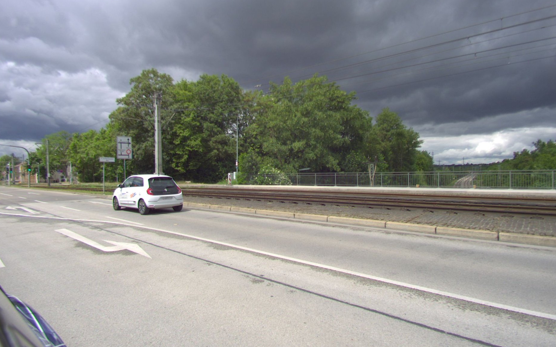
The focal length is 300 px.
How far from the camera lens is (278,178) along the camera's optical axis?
3201 cm

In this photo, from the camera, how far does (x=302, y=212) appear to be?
10606mm

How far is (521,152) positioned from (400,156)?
23660 millimetres

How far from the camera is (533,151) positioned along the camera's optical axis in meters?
59.4

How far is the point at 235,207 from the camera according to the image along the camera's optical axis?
1254 cm

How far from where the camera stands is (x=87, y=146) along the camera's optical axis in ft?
224

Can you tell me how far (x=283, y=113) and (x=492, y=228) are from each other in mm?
27585

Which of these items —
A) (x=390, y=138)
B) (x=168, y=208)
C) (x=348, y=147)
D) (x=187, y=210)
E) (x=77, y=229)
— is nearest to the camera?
(x=77, y=229)

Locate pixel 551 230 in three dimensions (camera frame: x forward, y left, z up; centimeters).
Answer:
(660, -590, -120)

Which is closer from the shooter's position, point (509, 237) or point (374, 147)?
point (509, 237)

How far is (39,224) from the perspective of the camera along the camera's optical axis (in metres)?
9.71

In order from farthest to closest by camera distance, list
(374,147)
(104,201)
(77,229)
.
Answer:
1. (374,147)
2. (104,201)
3. (77,229)

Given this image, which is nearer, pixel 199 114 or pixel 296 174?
pixel 296 174

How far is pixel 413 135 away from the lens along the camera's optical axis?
7128 centimetres

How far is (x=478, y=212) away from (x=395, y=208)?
8.13 ft

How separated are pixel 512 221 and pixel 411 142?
6824 centimetres

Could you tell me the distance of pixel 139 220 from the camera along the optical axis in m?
10.1

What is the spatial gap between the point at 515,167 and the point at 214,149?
62.1 metres

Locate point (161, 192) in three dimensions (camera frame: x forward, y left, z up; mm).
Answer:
(10530, 4137, -670)

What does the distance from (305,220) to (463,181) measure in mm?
16605

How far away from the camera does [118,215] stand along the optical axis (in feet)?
38.5

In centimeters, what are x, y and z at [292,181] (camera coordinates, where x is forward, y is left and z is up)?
(3603, -175, -89)

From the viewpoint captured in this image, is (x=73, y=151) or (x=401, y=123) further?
(x=73, y=151)
